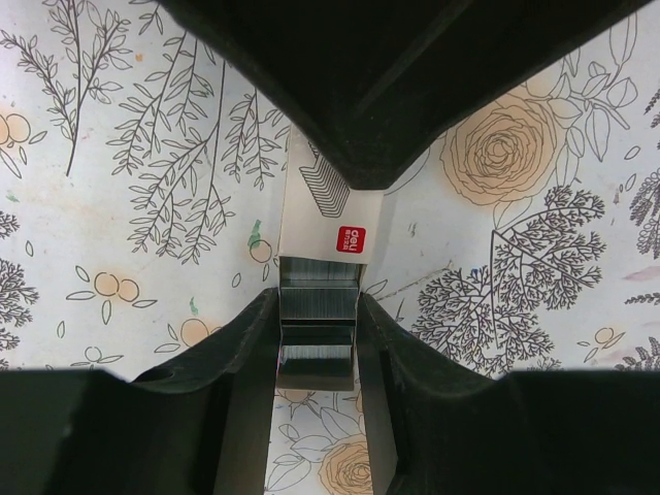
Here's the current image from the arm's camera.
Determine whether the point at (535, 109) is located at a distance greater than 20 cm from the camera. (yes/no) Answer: no
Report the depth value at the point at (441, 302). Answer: about 15.4 cm
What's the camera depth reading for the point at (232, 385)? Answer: about 7.2 cm
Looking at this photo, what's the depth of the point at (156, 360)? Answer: about 15.9 cm
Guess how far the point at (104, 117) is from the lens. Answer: about 12.8 cm
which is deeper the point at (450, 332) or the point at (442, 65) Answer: the point at (450, 332)
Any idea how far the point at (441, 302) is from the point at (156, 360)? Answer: about 11.3 cm
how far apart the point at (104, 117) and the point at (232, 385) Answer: about 10.2 cm
